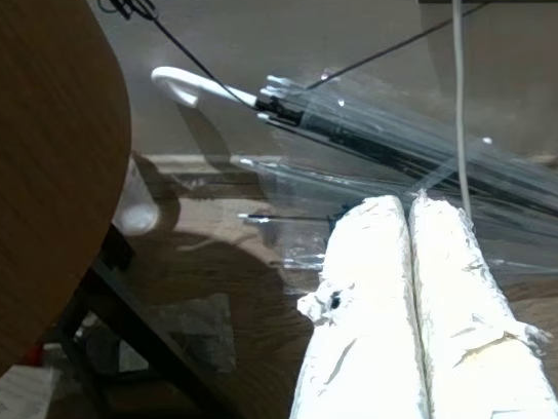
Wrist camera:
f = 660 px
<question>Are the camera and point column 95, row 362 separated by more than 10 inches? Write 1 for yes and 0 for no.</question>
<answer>1</answer>
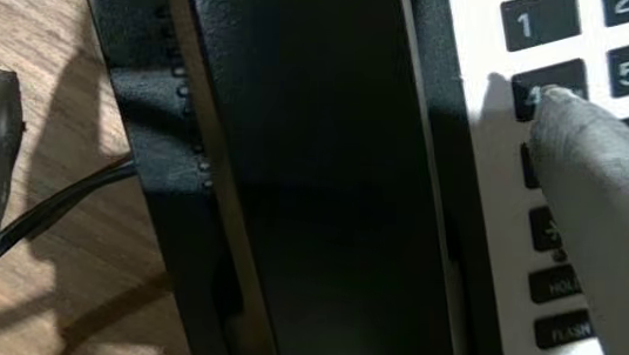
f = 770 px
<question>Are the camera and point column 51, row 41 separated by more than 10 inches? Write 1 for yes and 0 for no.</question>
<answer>0</answer>
